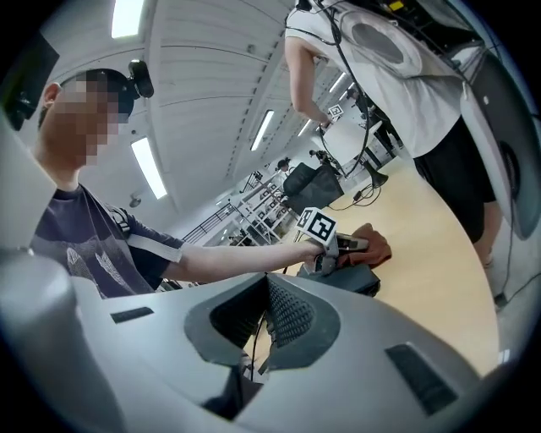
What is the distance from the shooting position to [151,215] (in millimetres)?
2330

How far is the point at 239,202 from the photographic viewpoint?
373.3 cm

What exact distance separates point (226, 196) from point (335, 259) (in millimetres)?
4143

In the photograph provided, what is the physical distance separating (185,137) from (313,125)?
520.3cm

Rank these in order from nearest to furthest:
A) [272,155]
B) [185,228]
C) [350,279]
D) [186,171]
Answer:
[350,279], [186,171], [185,228], [272,155]

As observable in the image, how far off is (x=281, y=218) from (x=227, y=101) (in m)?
3.233

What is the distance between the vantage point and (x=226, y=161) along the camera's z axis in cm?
336.6

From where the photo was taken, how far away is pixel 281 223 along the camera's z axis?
3.911 metres

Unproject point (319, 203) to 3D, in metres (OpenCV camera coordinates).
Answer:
(0.439, -0.085, 1.058)

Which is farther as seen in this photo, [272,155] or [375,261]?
[272,155]

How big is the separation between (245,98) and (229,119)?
528 millimetres

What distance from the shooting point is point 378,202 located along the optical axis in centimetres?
43.5

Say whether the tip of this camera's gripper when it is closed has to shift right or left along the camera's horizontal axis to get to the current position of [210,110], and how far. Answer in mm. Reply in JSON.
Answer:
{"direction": "left", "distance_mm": 961}

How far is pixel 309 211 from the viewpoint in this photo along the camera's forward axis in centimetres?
30.4

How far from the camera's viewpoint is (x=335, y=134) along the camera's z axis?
487 millimetres

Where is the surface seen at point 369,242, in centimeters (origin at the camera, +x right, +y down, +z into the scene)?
(27.4, 7.9, 28.8)

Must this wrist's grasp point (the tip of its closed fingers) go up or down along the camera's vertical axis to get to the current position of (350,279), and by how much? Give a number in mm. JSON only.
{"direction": "down", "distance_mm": 98}

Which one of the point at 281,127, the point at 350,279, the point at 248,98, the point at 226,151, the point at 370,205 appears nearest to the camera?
the point at 350,279

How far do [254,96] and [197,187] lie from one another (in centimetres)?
258.2

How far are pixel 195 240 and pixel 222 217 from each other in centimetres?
106.8

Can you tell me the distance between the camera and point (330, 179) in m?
0.933

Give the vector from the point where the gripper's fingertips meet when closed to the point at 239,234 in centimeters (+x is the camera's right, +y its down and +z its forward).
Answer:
(-89.2, 62.1, 380.9)

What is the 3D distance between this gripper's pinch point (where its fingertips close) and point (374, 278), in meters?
0.265

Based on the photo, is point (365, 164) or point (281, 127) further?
point (281, 127)

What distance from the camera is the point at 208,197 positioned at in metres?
3.627

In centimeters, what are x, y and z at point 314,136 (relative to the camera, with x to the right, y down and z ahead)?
(205.7, -338.8, 497.7)

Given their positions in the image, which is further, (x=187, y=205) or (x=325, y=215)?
(x=187, y=205)
